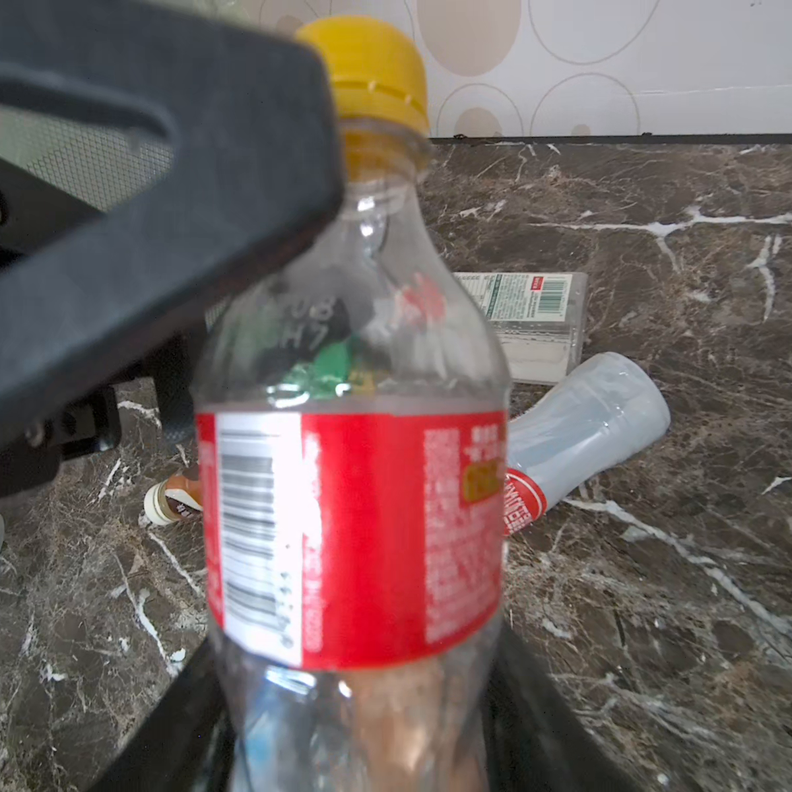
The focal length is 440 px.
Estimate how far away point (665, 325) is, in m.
0.31
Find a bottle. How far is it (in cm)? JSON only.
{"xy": [355, 383], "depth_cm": 6.1}
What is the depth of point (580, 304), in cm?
27.1
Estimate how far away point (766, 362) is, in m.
0.27
